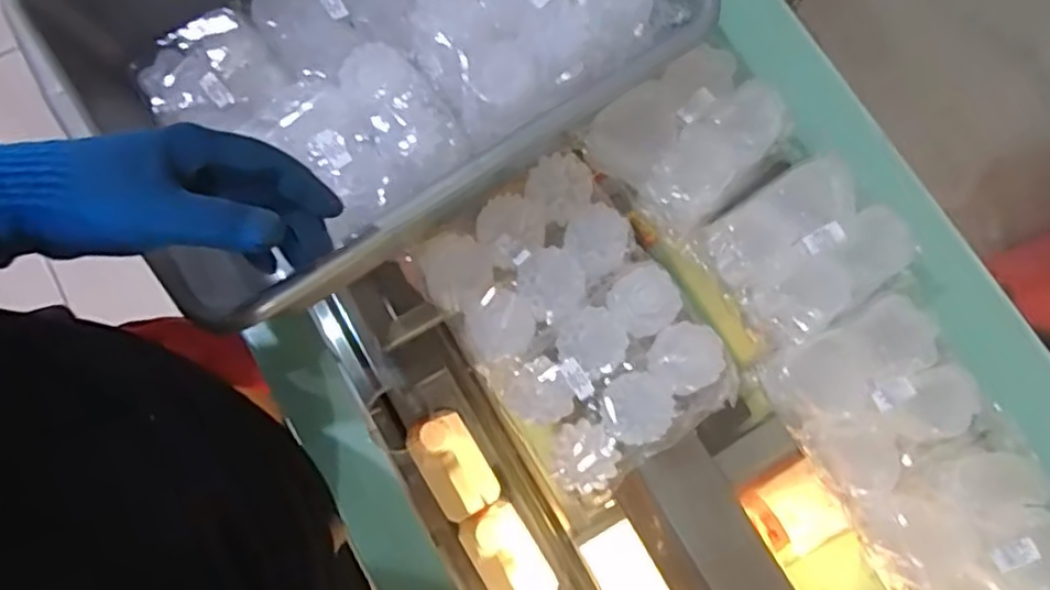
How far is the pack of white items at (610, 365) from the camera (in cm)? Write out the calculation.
Opposite edges: (543, 462), (719, 337)
True size ~ 17.6 cm
Size in pixels = sqrt((719 - 543)**2 + (462 - 337)**2) = 216 px
Focal length ~ 730 px
Distance from the camera = focal length * true size / size in pixels = 730 * 17.6 / 216 = 59.5 cm
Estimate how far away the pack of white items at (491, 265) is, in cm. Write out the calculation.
Opposite edges: (428, 298), (593, 176)
True size ~ 17.2 cm
Size in pixels = sqrt((593 - 428)**2 + (298 - 176)**2) = 205 px
Distance from the camera = focal length * true size / size in pixels = 730 * 17.2 / 205 = 61.2 cm
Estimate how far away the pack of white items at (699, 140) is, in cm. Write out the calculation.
Opposite edges: (638, 207), (764, 82)
True size ~ 14.8 cm
Size in pixels = sqrt((764 - 638)**2 + (207 - 82)**2) = 177 px
Distance from the camera = focal length * true size / size in pixels = 730 * 14.8 / 177 = 61.0 cm
